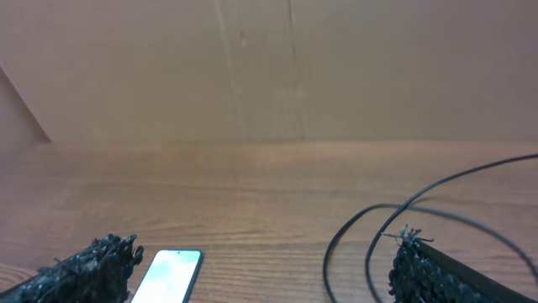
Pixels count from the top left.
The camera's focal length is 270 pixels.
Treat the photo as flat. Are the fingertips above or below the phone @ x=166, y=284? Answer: Above
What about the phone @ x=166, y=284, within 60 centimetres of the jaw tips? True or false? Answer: True
